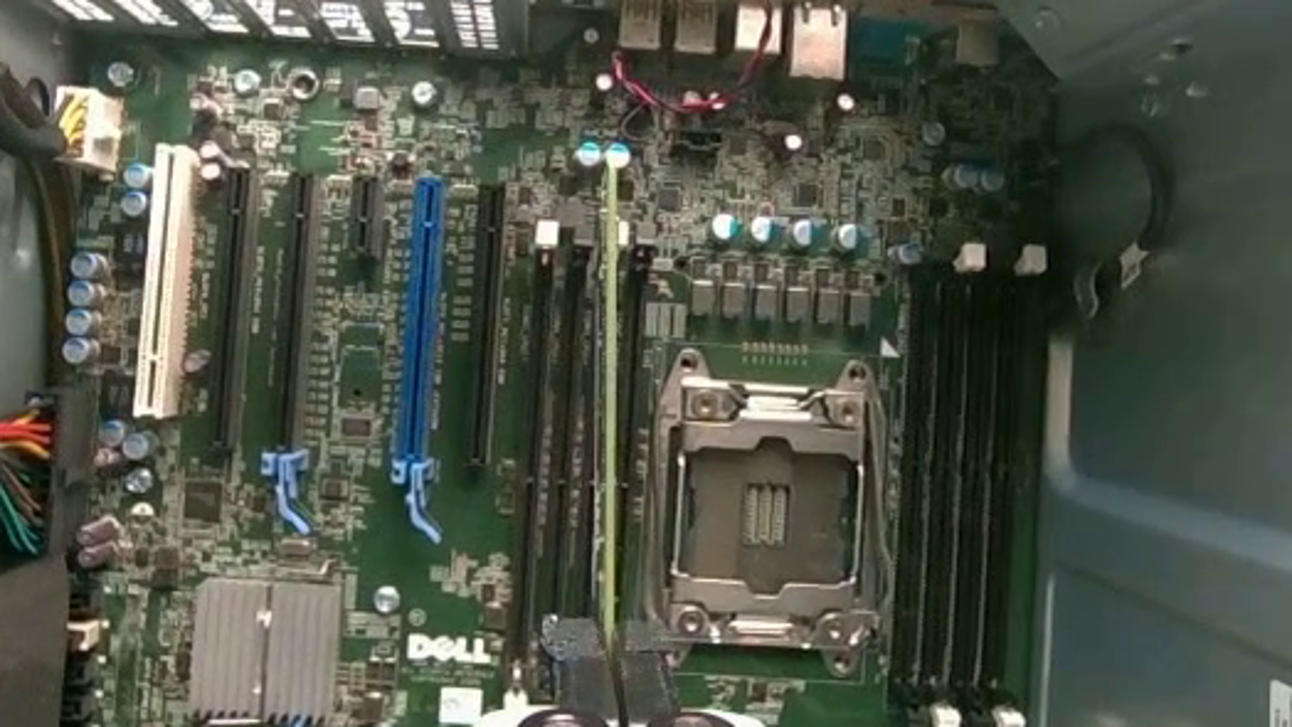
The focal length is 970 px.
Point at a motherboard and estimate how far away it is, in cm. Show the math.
Pixel: (346, 314)
Endpoints: (99, 436), (1026, 412)
Size in pixels = √((1026 - 99)² + (436 - 412)²) = 927 px
Real size ≈ 30.4 cm
Distance = focal length × real size / size in pixels = 970 × 30.4 / 927 = 31.8 cm
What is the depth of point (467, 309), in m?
0.32
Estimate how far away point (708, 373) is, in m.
0.32
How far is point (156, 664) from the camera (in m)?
0.31
